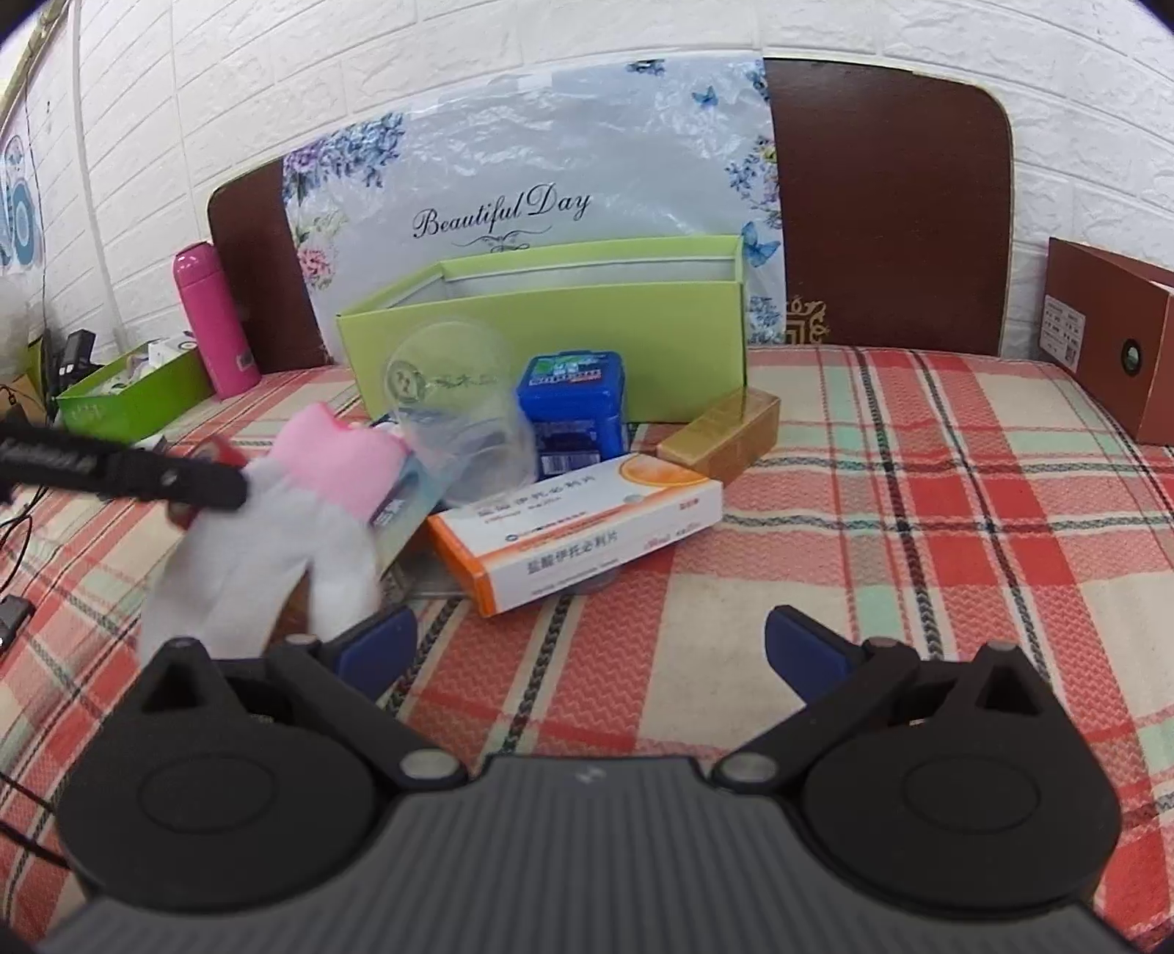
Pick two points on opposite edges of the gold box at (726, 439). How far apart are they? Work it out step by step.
Real size ≈ 3.8 cm
Edge pixels: (706, 410), (747, 468)
Apparent size = sqrt((747 - 706)^2 + (468 - 410)^2) = 71 px
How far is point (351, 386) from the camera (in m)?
0.475
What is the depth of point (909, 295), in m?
0.379
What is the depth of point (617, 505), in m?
0.222
